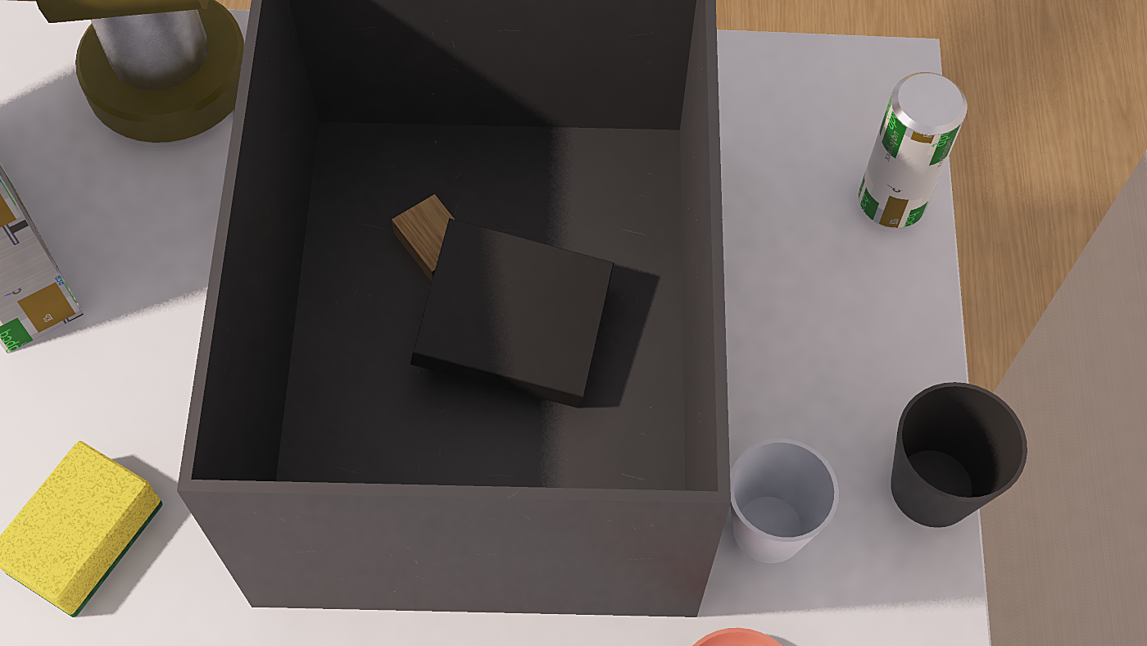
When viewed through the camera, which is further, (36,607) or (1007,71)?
(1007,71)

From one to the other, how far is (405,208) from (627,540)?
1.269 feet

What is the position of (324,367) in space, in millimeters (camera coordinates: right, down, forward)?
(-181, 32, 1074)

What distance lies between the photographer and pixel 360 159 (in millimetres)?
1157

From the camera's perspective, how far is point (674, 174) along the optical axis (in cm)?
115.3

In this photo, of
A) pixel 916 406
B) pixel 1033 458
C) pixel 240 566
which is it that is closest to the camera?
pixel 240 566

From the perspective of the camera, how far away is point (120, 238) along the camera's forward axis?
3.692ft

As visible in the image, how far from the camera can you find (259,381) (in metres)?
0.972

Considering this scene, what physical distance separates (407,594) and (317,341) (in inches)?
8.61

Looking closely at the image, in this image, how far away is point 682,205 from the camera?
1.119 metres

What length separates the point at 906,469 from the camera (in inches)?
37.79

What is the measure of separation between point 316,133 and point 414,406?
24.9cm

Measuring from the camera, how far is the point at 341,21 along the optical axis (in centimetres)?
106.1

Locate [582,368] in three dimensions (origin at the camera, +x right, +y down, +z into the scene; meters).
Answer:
(0.006, 0.032, 1.041)

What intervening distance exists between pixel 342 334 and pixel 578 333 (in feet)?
0.584

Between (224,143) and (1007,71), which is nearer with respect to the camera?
(224,143)

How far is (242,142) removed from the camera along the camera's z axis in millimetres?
909

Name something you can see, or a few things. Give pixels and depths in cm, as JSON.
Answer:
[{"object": "can", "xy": [912, 148], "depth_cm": 103.9}, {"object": "sponge", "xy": [77, 528], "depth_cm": 97.8}]
